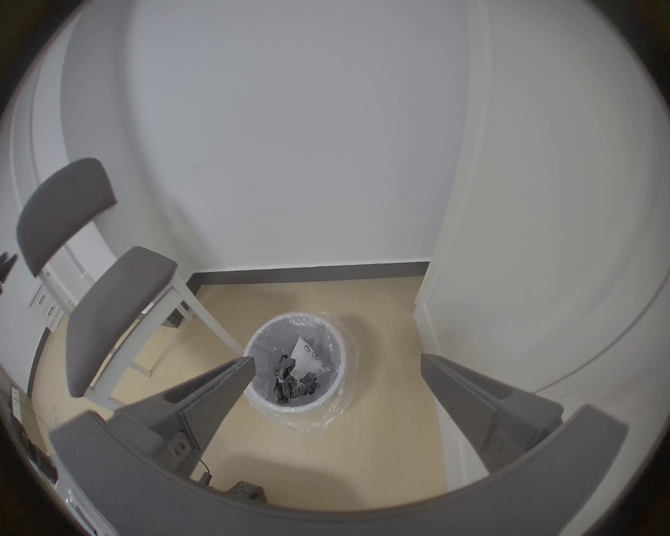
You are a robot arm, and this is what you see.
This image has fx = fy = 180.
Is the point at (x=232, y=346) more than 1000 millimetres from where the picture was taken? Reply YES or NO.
NO
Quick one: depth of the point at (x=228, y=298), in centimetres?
79.6 centimetres
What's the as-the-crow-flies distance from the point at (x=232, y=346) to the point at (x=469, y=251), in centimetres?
71.8 centimetres
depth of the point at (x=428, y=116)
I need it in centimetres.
38.7 centimetres
